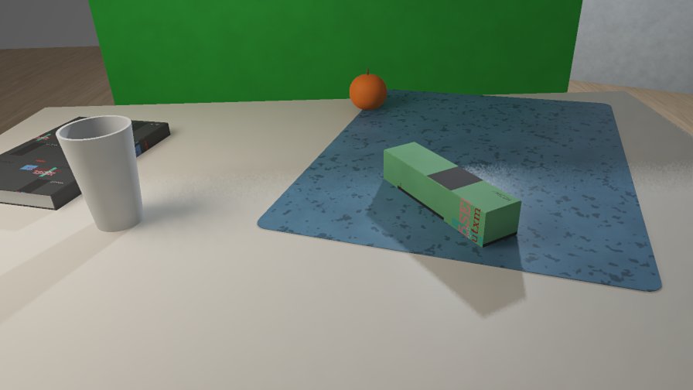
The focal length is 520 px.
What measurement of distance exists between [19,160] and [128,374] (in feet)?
1.461

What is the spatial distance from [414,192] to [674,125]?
0.451m

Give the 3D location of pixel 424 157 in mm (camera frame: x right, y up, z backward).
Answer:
(89, 43, -596)

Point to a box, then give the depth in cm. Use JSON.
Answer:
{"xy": [452, 193], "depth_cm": 51.9}

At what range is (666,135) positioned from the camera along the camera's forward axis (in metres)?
0.727

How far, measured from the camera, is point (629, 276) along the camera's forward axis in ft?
1.488

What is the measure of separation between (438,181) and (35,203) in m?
0.466

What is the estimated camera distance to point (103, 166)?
0.512m

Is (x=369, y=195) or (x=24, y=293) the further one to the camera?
(x=369, y=195)

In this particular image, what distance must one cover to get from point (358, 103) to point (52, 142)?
1.496 feet

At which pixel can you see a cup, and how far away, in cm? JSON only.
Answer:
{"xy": [105, 169], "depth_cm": 51.4}

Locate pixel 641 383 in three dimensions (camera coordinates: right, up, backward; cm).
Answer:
(20.1, -12.8, -35.3)

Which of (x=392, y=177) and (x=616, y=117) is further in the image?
(x=616, y=117)

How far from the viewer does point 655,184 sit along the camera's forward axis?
0.602 m

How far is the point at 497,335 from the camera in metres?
0.398

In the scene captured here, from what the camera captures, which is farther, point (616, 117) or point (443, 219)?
point (616, 117)

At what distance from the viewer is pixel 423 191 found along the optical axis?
566 millimetres

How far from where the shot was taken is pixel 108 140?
0.503 meters

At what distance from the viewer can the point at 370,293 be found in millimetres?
448
